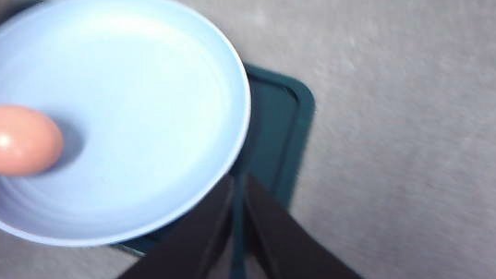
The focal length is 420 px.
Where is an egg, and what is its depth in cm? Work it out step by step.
Position in the image: (9, 139)
Edges: (12, 105), (12, 175)
Size in the image = 175 - 105 = 70 px
Physical size: about 4.2 cm
Depth = focal length * physical size / size in the image = 420 * 4.2 / 70 = 25.2 cm
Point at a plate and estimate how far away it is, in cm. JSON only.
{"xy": [140, 82], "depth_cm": 31.8}
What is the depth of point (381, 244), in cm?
27.5
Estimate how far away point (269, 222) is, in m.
0.09
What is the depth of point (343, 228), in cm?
28.0
